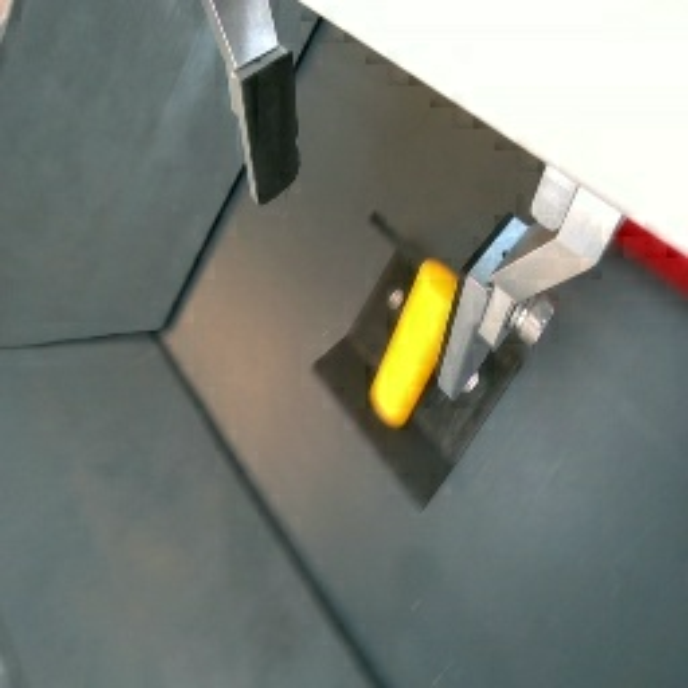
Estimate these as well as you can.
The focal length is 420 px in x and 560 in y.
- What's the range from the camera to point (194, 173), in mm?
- 410 millimetres.
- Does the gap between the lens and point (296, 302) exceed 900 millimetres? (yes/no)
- no
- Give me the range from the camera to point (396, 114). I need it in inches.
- It's about 14.2 inches away.
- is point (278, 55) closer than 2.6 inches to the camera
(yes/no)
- no
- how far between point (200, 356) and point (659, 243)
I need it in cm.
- It comes to 39.1 centimetres.
